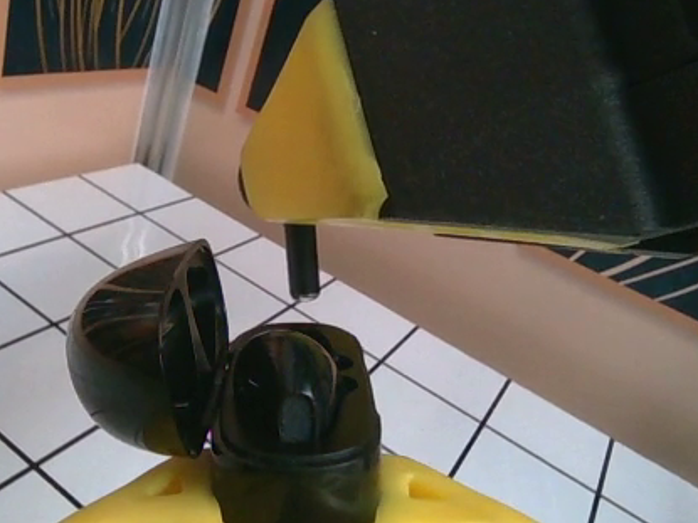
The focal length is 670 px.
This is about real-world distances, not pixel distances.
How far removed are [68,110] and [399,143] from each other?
684mm

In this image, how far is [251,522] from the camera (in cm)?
7.2

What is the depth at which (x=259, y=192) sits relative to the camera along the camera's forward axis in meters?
0.12

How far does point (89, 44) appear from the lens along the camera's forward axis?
675 mm

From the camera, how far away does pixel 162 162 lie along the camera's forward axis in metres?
0.83

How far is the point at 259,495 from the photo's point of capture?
0.07 metres

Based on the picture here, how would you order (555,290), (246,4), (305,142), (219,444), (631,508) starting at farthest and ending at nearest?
(246,4)
(555,290)
(631,508)
(305,142)
(219,444)

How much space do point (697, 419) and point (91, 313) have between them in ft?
2.29

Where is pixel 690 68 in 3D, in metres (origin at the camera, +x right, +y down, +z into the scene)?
(0.038, -0.022, 0.079)

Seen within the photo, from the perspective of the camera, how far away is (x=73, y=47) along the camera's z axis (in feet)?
2.15

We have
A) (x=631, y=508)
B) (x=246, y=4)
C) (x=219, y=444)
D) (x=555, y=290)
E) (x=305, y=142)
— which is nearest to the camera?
(x=219, y=444)

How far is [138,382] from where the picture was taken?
0.07 m

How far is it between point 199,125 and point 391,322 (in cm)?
35.2

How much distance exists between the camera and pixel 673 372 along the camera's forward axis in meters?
0.66

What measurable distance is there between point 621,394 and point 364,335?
0.26 meters

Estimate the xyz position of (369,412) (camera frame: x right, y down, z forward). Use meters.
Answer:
(0.002, 0.018, 0.081)

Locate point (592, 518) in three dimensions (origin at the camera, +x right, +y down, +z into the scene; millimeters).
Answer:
(182, 194, 522)

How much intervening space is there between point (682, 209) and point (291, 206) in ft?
0.19

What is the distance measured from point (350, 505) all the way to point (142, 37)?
2.502 ft

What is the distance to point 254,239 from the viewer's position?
0.73m

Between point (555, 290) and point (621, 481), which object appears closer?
point (621, 481)

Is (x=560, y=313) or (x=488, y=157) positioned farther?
(x=560, y=313)

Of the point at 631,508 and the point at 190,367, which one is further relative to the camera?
the point at 631,508
